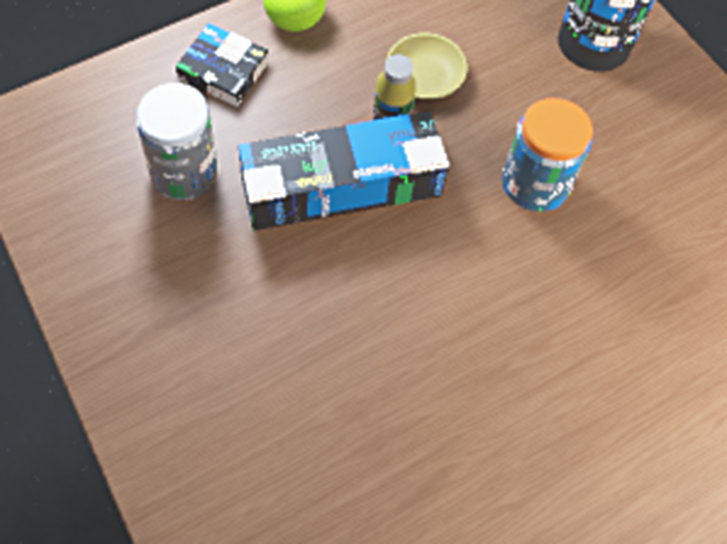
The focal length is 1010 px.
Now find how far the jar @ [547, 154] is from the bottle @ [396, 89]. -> I get 17.7 cm.
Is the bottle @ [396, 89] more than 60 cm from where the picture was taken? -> yep
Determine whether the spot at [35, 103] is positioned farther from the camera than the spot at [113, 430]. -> yep
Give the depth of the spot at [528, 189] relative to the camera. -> It's roughly 107.9 cm from the lens.
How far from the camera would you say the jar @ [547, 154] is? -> Depth: 101.7 cm.
